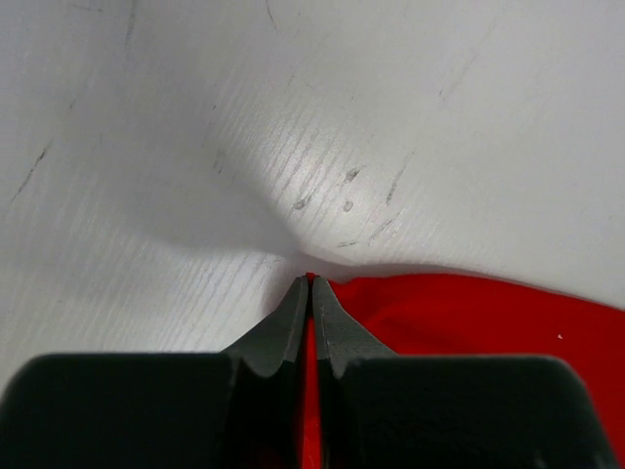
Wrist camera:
the spot at pixel <395, 246> or the spot at pixel <40, 173> farther away: The spot at pixel <395, 246>
measured depth of the spot at pixel <402, 206>: 0.16 meters
farther item, the spot at pixel <260, 223> vs the spot at pixel <279, 91>: The spot at pixel <260, 223>
distance the spot at pixel <279, 91> to the spot at pixel <395, 246>: 0.08 meters
the spot at pixel <511, 134> z-depth: 0.16 meters
